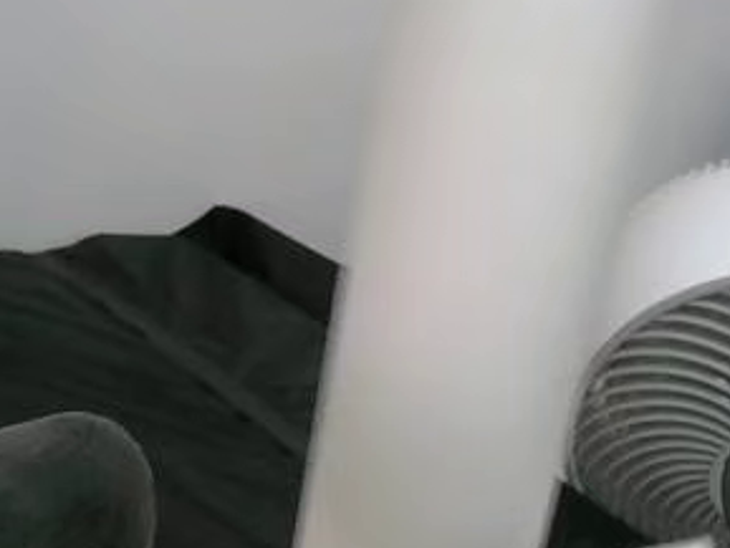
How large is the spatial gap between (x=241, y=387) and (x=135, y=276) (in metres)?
0.12

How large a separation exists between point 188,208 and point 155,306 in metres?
0.13

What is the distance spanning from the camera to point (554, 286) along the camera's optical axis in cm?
13.7

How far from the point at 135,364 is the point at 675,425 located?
305 millimetres

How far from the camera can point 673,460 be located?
592 millimetres

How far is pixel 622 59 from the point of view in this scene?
0.442 ft

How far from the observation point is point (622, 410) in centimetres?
59.5

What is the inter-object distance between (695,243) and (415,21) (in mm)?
454

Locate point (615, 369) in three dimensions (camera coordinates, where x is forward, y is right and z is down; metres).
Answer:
(0.590, 0.143, 0.055)

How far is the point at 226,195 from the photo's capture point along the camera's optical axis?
0.74 m

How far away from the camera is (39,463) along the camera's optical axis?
0.267ft

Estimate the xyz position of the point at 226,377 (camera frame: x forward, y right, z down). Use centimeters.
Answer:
(56.4, -7.6, 5.7)

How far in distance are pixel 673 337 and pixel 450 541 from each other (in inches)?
18.00

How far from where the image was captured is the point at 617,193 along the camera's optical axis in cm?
13.9

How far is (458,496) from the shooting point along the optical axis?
142 mm

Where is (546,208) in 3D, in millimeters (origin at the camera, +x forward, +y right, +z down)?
(134, 23, -8)

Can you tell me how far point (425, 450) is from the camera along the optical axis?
0.461 ft
